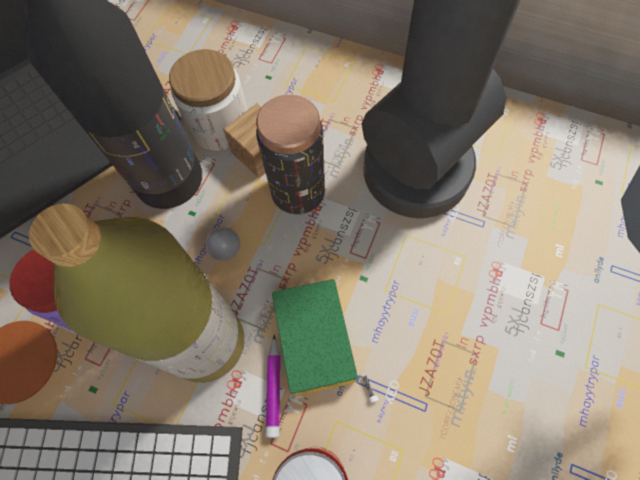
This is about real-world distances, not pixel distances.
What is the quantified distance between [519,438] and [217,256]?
371 mm

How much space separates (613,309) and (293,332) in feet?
1.17

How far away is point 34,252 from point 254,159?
25.2cm

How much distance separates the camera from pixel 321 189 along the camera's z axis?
56.8 cm

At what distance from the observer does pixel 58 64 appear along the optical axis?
1.249ft

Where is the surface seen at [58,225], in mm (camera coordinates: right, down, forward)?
(-136, -8, 253)

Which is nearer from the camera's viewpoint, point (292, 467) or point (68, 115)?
point (292, 467)

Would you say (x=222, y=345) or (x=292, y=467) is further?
(x=222, y=345)

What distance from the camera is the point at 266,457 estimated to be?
1.619 feet

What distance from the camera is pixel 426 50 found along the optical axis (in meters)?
0.39

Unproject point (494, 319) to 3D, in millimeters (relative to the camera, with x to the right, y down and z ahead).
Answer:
(194, 88, 541)

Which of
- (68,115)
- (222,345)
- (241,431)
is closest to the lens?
(222,345)

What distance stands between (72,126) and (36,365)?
12.08 inches

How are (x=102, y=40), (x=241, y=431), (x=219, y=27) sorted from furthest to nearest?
(x=219, y=27) > (x=241, y=431) > (x=102, y=40)

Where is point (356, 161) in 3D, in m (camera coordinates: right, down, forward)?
(0.047, -0.100, 0.623)

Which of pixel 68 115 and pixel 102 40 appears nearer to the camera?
pixel 102 40

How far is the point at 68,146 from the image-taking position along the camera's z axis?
0.63 metres

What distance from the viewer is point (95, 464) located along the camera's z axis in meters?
0.48

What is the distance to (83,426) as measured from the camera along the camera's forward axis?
49.6 cm

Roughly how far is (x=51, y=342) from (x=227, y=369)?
0.667ft

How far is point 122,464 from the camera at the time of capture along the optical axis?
47.9 cm

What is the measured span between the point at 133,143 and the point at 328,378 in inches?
11.85

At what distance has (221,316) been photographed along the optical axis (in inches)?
16.86
